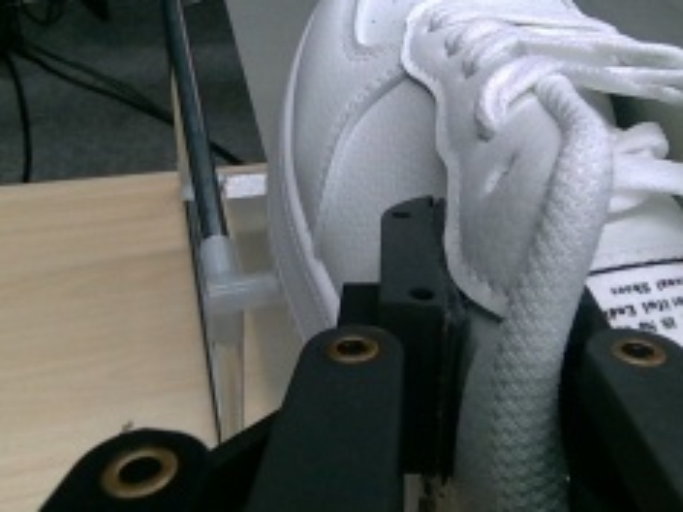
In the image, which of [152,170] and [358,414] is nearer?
[358,414]

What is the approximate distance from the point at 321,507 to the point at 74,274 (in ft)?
1.42

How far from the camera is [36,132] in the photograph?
1.47 metres

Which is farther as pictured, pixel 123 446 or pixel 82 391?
pixel 82 391

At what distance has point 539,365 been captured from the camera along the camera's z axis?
0.07 m

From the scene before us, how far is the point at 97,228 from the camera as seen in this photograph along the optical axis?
1.566 feet

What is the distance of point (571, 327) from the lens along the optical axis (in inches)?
3.08

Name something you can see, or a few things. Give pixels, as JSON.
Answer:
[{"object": "held sneaker", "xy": [402, 117]}]

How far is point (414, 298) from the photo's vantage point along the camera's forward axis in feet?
0.28

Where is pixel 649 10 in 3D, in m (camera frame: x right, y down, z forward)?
(0.212, -0.169, 0.405)

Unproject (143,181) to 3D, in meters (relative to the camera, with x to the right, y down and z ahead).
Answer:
(-0.154, -0.059, 0.514)

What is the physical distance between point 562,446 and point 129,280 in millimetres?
410

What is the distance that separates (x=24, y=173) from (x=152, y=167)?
0.26m

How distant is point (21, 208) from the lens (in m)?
0.49

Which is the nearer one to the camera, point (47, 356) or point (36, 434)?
point (36, 434)

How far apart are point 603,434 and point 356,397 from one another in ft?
0.09

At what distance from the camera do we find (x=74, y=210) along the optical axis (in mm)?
487

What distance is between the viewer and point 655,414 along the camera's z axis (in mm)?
60
